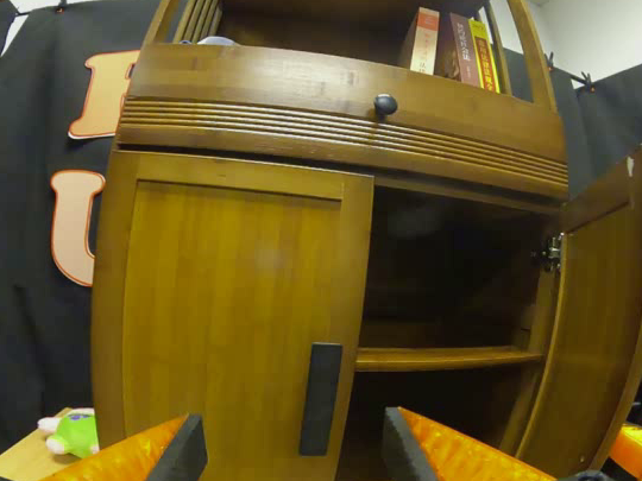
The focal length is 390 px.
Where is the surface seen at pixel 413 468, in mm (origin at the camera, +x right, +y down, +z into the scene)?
(31, 82, 99)

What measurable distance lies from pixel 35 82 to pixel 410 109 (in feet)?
3.352

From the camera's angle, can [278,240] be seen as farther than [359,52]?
No

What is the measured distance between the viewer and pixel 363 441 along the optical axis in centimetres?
67.6

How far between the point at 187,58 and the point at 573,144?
127.1 centimetres

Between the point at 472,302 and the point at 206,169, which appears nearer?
the point at 206,169

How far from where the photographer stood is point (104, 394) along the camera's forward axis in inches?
13.23

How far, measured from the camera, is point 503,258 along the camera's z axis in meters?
0.575

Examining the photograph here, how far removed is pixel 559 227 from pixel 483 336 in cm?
26.4

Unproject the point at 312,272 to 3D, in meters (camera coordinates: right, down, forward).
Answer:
(-0.009, 0.038, 0.390)

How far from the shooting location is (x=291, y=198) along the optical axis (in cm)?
39.0

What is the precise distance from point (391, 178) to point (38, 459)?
0.833m

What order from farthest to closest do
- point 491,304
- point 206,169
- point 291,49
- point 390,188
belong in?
point 291,49
point 491,304
point 390,188
point 206,169

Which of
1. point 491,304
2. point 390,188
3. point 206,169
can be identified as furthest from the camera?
point 491,304

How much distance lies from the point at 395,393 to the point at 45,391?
940mm

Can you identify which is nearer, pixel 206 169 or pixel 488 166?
pixel 206 169

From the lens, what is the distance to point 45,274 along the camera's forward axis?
2.558 feet

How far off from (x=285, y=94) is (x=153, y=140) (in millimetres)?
157

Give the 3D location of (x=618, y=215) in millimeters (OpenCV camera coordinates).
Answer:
(326, -31, 320)

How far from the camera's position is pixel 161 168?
36.1cm

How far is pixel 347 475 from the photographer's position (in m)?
0.541

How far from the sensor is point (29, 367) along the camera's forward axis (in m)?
0.752

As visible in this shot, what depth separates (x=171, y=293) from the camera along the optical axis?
0.359 meters
